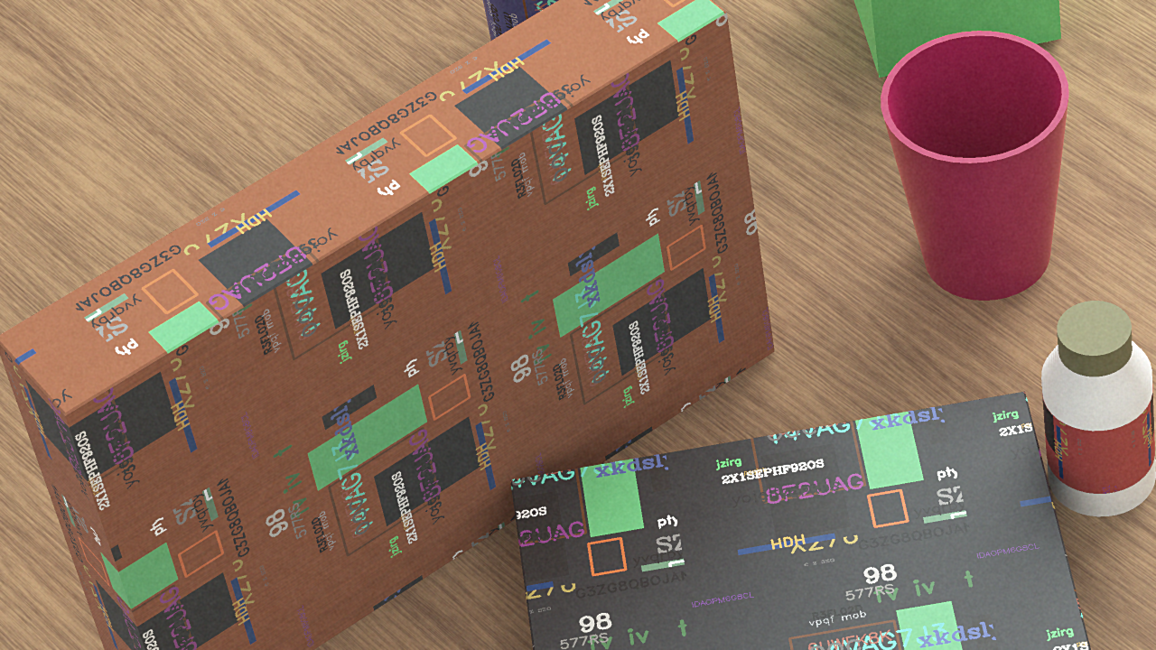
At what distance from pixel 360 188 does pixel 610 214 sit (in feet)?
0.395

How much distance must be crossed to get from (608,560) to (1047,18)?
1.220 ft

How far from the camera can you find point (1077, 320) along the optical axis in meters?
1.627

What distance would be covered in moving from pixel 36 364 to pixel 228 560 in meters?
0.135

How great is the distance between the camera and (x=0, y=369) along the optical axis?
1.816 metres

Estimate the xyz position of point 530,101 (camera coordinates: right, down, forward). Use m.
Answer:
(-0.019, -0.089, 1.590)

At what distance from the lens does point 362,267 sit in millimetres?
1564

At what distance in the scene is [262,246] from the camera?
5.101ft

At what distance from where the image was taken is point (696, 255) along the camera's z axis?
1.688 m

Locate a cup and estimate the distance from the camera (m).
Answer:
(980,199), 1.706 m

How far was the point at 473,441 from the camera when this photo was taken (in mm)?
1668

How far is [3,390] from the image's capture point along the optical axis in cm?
180.7

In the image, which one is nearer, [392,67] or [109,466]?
[109,466]

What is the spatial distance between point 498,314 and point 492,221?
0.167ft

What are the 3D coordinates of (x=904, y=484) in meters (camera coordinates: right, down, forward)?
(0.136, 0.066, 1.665)

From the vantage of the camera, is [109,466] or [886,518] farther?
[886,518]

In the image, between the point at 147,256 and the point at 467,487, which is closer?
the point at 147,256

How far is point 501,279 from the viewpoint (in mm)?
1619
